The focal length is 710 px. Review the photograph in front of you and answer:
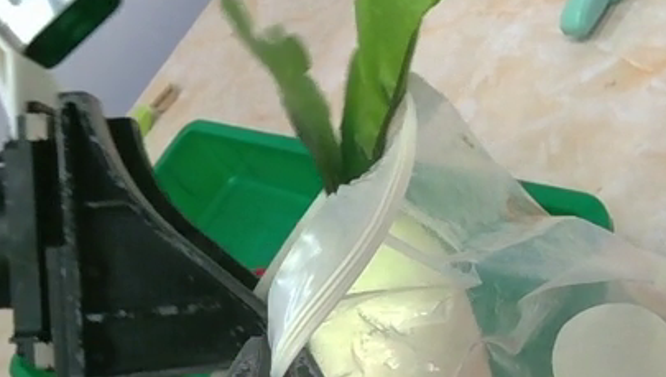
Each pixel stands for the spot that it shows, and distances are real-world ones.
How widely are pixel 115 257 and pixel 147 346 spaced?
3.2 cm

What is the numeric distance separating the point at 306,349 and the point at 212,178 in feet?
1.590

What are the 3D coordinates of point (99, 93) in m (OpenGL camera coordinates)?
(-0.280, 0.113, -0.849)

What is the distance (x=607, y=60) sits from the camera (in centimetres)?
46.6

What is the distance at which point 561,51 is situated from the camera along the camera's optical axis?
49.4 centimetres

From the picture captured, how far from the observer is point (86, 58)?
83.8cm

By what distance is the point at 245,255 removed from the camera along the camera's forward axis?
53.6cm

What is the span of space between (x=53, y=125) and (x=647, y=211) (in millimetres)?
299

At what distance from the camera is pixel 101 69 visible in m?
0.849

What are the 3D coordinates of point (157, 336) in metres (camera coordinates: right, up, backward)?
(-0.060, -0.050, -0.234)

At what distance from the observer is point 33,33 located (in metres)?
0.239

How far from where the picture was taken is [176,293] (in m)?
0.234

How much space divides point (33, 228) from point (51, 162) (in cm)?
2.5

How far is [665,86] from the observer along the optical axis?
42.8cm

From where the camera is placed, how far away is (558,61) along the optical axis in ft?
1.605

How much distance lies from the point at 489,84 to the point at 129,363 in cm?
35.6

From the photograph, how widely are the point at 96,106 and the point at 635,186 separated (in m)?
0.289

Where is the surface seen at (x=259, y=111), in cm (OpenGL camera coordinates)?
(-6.9, 7.0, -66.1)
